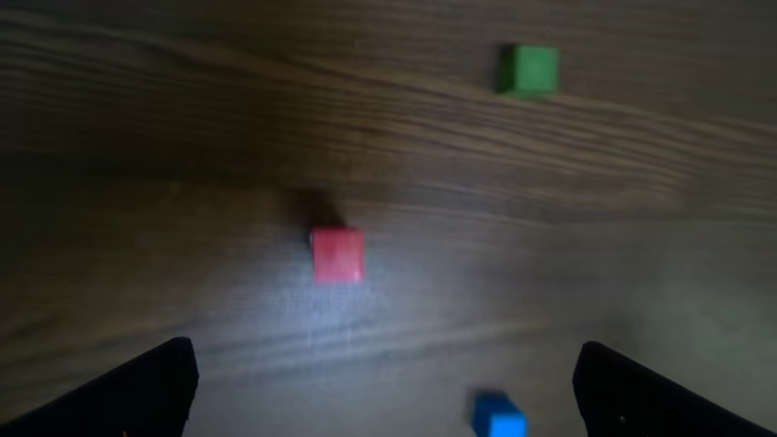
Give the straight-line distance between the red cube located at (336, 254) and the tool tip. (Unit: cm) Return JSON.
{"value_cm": 10.8}

